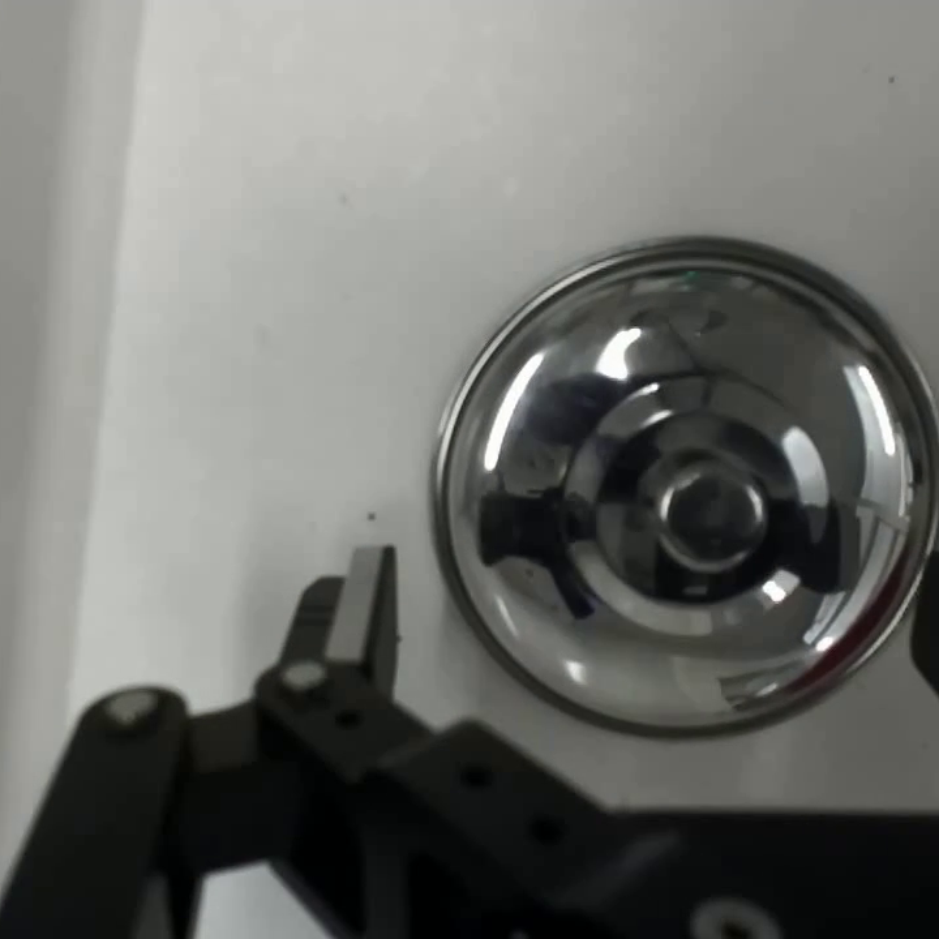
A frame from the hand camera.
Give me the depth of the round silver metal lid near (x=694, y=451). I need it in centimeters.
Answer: 17.2
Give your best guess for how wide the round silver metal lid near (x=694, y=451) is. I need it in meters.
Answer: 0.093
